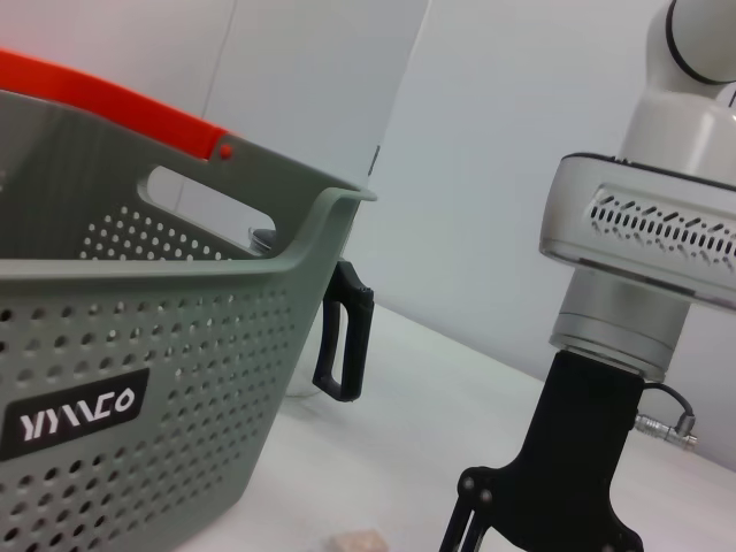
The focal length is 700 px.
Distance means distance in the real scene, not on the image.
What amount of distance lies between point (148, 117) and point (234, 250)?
0.106m

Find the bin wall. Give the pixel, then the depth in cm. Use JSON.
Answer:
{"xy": [139, 345], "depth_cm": 25.3}

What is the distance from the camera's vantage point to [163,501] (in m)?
0.312

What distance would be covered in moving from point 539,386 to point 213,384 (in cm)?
62.5

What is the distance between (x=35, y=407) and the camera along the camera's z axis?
0.224m

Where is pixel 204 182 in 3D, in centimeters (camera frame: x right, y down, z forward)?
(-9.9, -6.2, 44.6)

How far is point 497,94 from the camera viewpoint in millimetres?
912

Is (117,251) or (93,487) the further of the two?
(117,251)

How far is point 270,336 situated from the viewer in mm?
337

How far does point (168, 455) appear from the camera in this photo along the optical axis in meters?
0.300

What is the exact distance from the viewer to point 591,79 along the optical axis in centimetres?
86.4

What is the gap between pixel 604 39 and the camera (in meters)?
0.855

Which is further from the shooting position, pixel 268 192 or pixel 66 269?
pixel 268 192

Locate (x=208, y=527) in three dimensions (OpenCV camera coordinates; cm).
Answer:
(-8.1, 13.2, 37.5)

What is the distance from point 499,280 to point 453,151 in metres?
0.183

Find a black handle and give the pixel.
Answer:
(344, 334)

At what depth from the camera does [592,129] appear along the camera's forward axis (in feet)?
2.846

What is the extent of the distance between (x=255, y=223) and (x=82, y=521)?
1.666ft

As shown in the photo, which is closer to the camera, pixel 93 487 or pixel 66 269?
pixel 66 269
